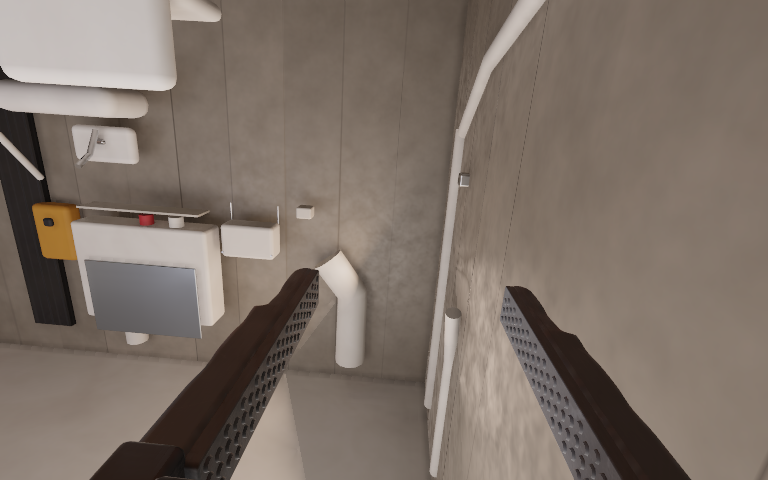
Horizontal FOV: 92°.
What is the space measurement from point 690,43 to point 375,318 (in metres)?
2.069

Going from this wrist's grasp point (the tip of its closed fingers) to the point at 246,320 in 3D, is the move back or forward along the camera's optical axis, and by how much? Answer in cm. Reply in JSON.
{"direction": "back", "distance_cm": 4.6}

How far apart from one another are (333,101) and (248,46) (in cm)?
48.9

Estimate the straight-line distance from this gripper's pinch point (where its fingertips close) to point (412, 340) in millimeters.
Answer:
2212

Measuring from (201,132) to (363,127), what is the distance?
0.870 metres

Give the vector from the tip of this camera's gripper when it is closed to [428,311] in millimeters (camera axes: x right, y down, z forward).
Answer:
(254, 402, 2060)

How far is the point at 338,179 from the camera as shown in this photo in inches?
79.70

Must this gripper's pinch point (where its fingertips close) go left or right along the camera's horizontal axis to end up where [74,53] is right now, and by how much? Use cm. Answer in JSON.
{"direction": "left", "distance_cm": 62.0}

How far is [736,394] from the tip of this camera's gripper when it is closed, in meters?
0.257

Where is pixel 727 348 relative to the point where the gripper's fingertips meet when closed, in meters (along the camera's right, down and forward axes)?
(0.230, 0.052, 0.097)

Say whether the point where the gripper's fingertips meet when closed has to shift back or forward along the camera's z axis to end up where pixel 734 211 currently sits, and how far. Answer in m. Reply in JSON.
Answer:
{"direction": "forward", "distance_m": 0.100}

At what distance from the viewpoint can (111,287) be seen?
2.004 m

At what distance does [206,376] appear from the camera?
9.3 centimetres

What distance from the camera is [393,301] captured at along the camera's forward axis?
222.1 cm

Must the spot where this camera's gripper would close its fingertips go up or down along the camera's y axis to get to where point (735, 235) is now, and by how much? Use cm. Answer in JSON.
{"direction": "up", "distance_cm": 2.7}

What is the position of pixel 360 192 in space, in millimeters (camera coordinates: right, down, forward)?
(-128, -259, 2038)

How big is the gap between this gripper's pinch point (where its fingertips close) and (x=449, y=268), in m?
1.537

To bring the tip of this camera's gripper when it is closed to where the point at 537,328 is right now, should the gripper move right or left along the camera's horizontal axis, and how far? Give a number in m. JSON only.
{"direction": "right", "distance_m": 0.041}

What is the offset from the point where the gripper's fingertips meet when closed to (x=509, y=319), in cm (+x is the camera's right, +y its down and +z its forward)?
(3.9, 0.8, -1.5)

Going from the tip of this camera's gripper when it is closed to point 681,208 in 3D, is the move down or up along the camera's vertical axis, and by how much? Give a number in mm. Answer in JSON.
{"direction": "up", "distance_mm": 51}
